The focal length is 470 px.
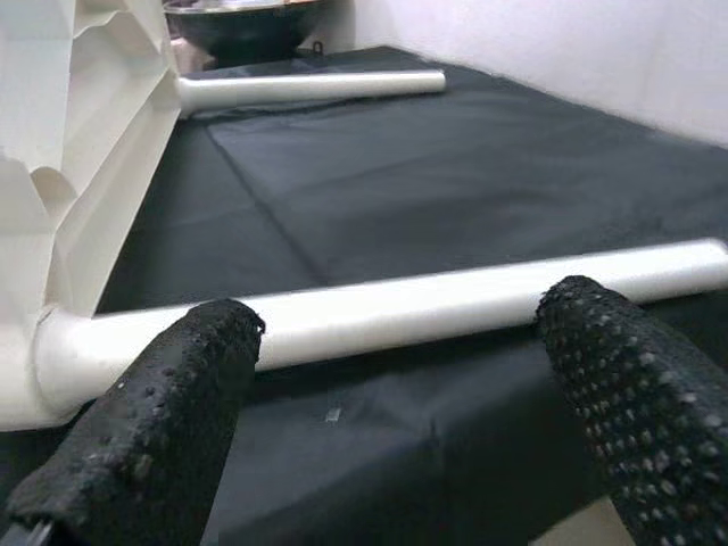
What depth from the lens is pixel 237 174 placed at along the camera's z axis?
1.594 ft

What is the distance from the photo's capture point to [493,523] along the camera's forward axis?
23.4 centimetres

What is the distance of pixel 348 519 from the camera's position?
0.195 meters

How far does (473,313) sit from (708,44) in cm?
54.3

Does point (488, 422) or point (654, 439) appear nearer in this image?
point (654, 439)

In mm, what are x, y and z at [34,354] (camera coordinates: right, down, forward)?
(-135, 33, 186)

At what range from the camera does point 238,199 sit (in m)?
0.437

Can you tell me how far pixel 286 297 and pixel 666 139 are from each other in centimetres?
49.0

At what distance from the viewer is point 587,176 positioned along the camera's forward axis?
0.435 meters

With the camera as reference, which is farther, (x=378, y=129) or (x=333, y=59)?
(x=333, y=59)

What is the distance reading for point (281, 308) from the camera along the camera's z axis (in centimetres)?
22.0

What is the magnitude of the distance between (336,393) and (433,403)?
0.165 ft

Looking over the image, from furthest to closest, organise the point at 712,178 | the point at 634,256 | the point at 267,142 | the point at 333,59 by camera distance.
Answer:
the point at 333,59 > the point at 267,142 > the point at 712,178 > the point at 634,256

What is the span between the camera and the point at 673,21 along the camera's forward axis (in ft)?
1.835

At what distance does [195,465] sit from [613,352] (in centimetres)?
6.7

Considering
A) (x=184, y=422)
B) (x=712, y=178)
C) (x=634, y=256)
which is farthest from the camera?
(x=712, y=178)

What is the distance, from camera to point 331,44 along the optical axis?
113.3 cm

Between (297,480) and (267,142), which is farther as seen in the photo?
(267,142)

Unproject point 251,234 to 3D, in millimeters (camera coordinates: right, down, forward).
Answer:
(-95, -31, 381)

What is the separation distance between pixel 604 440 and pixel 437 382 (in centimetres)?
17.0

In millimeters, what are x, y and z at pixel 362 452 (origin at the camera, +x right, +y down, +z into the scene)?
(-2, 83, 212)

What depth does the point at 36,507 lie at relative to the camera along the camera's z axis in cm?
5.0

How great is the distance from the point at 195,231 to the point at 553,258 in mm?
286
